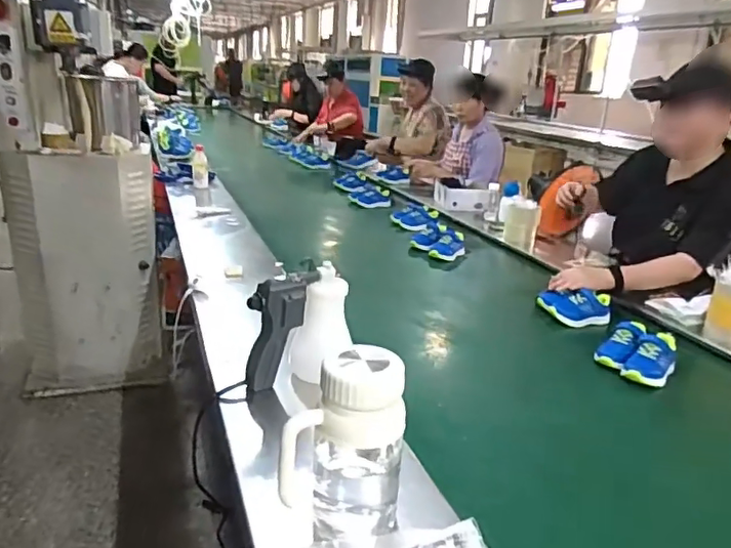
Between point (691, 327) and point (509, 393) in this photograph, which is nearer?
point (509, 393)

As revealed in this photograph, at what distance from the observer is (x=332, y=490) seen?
25.88 inches

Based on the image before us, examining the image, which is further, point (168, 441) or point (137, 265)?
point (137, 265)

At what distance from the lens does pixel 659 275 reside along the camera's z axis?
4.690ft

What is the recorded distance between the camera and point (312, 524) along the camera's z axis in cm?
64.9

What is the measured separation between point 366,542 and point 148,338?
189.6 centimetres

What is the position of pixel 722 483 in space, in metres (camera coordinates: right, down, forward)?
(0.642, 0.378, 1.021)

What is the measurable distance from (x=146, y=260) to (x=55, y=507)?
0.933 m

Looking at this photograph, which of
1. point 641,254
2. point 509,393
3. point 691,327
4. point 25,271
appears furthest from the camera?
point 25,271

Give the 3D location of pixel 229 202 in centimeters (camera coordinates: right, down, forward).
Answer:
(-56.0, -29.4, 237.5)

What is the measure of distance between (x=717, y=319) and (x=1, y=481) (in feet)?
6.342

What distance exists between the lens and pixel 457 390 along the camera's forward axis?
108.9cm

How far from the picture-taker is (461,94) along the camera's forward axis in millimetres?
2679

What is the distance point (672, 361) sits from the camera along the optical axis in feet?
3.563

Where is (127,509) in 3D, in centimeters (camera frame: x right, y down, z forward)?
(-65.5, 65.0, 157.9)

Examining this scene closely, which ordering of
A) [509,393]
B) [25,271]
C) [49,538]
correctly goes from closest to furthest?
1. [509,393]
2. [49,538]
3. [25,271]

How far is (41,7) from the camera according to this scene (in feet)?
5.350

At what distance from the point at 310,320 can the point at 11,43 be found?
166.7cm

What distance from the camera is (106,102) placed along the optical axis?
208.2cm

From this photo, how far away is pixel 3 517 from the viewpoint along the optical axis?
1539 millimetres

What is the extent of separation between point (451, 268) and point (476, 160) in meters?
1.135

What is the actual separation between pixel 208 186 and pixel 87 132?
506mm
